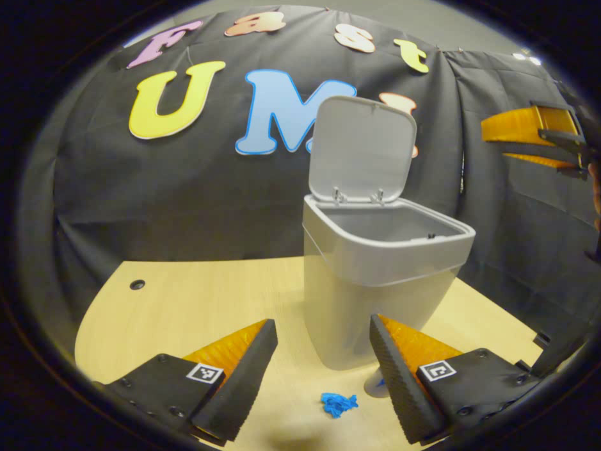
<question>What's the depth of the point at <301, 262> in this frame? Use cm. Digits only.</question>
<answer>70.0</answer>
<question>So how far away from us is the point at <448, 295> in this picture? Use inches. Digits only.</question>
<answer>18.6</answer>
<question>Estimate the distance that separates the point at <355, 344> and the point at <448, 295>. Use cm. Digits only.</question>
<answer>44.4</answer>
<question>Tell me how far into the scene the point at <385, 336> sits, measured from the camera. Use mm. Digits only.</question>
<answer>98</answer>
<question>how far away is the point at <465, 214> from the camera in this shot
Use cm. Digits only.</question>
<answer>73.1</answer>
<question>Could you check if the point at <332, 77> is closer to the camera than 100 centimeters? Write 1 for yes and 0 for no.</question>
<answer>1</answer>
